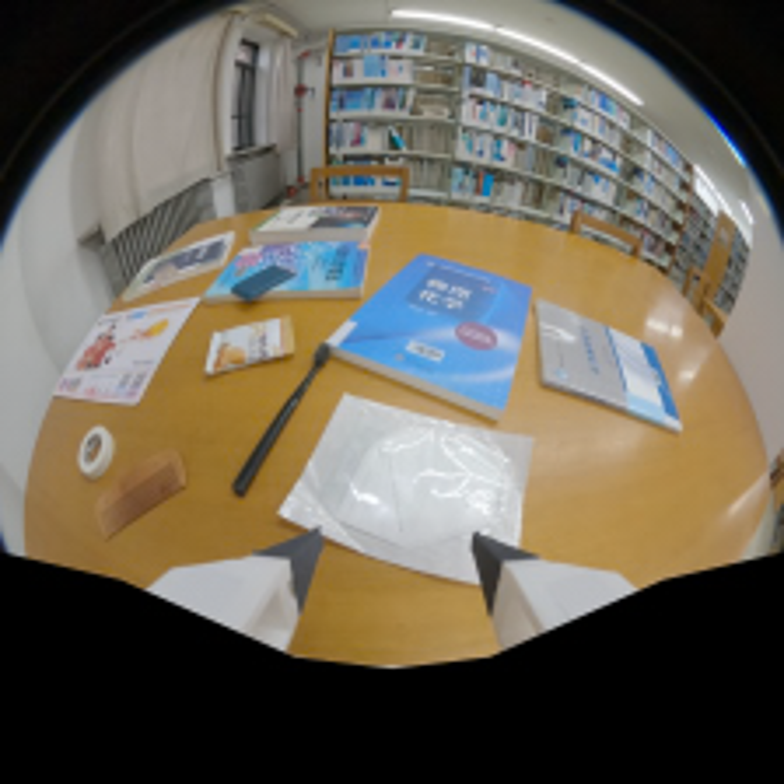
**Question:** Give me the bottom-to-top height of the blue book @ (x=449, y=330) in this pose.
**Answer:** 1.5 cm

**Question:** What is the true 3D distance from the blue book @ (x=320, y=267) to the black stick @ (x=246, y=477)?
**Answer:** 34.5 cm

